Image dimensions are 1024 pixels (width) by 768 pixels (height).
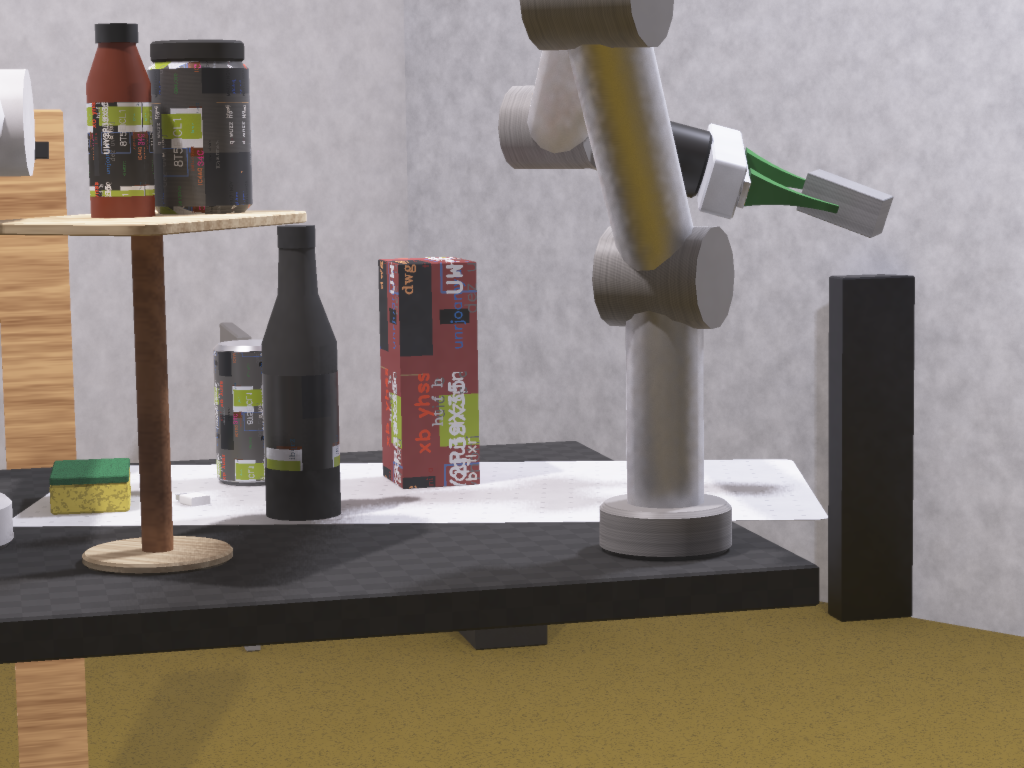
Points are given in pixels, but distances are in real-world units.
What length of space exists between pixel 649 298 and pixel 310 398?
1.039 feet

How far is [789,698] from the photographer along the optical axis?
4.41 meters

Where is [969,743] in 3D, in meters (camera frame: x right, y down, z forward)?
(0.869, 0.683, 4.073)

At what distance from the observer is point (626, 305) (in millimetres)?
1518

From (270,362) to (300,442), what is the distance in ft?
0.22

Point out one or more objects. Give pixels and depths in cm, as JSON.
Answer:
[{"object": "sponge", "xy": [90, 486], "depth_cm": 173.3}, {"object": "box", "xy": [429, 371], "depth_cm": 182.6}]

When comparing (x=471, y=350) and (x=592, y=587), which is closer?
(x=592, y=587)

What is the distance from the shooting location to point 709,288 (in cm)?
150.9

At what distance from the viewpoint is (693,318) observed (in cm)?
150.3

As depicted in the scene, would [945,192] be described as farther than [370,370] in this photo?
No

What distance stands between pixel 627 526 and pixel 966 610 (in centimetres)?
364.9

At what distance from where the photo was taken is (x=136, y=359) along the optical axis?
4.991 feet

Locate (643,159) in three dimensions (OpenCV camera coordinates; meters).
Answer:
(0.089, -0.152, 1.454)

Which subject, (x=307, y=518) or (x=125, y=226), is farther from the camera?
(x=307, y=518)

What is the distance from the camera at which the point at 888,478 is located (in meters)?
5.06

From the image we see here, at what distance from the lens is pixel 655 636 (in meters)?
4.96

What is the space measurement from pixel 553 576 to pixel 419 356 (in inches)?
15.72

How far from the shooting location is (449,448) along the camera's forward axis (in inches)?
72.38
